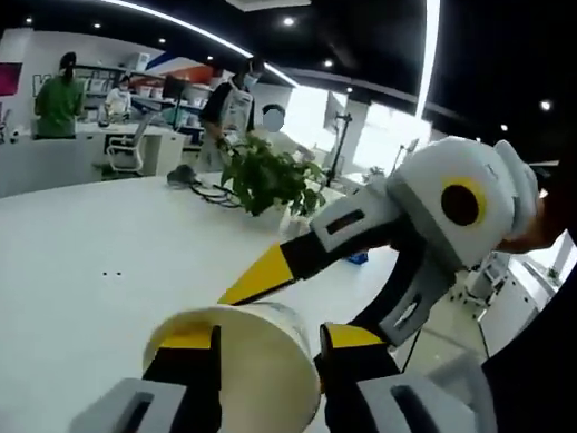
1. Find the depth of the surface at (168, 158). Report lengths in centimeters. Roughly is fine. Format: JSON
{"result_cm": 285}
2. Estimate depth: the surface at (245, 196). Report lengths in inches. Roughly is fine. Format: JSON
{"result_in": 32}
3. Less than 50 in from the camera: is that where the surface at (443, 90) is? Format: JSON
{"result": false}
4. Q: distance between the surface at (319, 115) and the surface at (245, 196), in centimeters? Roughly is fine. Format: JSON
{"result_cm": 534}
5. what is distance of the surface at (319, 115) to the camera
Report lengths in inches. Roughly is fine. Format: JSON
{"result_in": 216}
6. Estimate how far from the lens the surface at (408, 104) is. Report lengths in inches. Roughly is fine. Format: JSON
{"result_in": 185}
